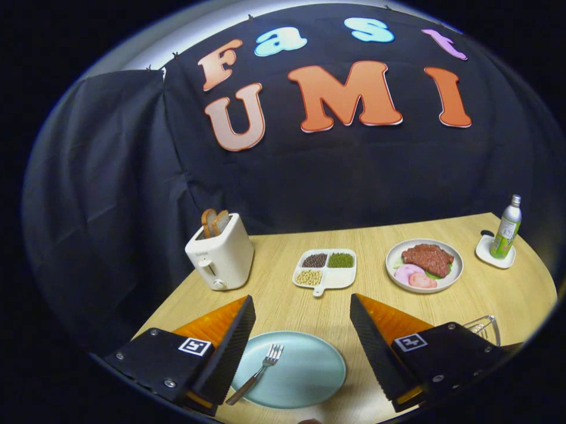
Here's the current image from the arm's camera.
[INFO] far object the metal fork at <267, 362> vs the white toaster at <220, 257>: the white toaster
[INFO] more distant: the spot at <183, 225> or the spot at <396, 90>: the spot at <183, 225>
[INFO] camera range gap the spot at <202, 146> over the spot at <283, 145>: 14cm
[INFO] the spot at <184, 195> depth value: 96cm
[INFO] distance between the metal fork at <267, 362> and the white toaster at <220, 257>: 30cm
[INFO] the spot at <384, 299> observed depth: 32cm
[INFO] the spot at <316, 237> observed depth: 67cm
